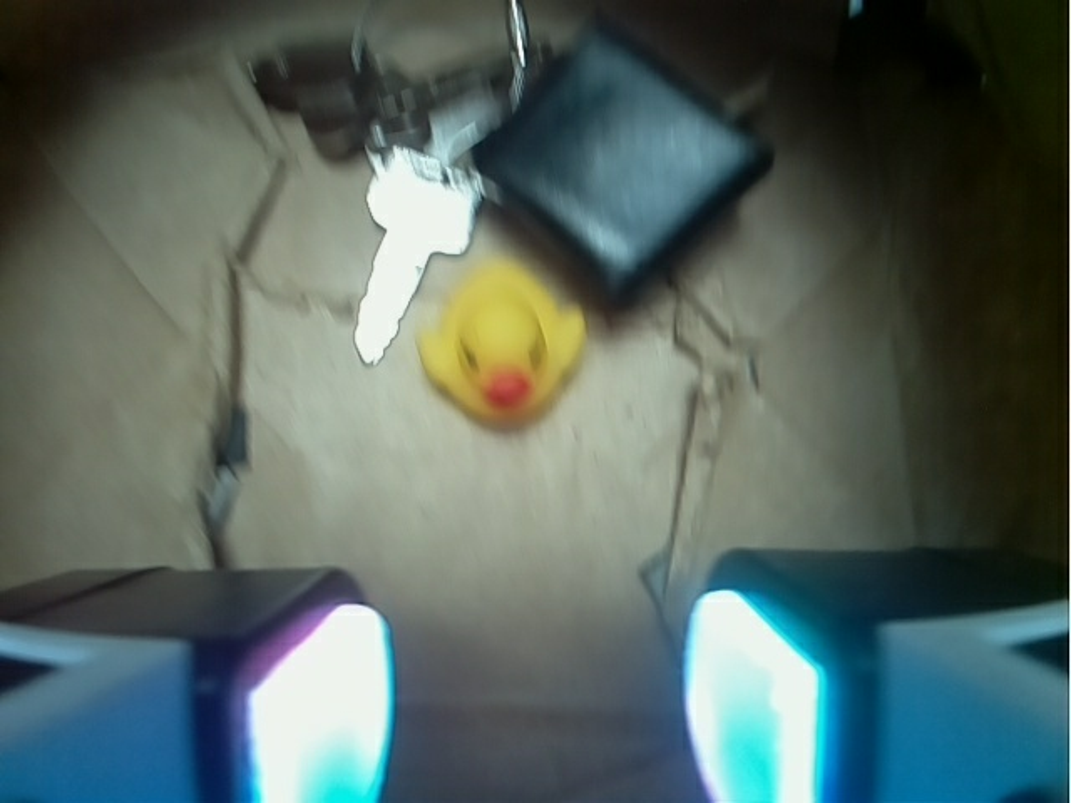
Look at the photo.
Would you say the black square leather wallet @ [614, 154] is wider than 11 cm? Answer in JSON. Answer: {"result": false}
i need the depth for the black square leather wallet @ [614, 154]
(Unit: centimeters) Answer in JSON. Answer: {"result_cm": 11.3}
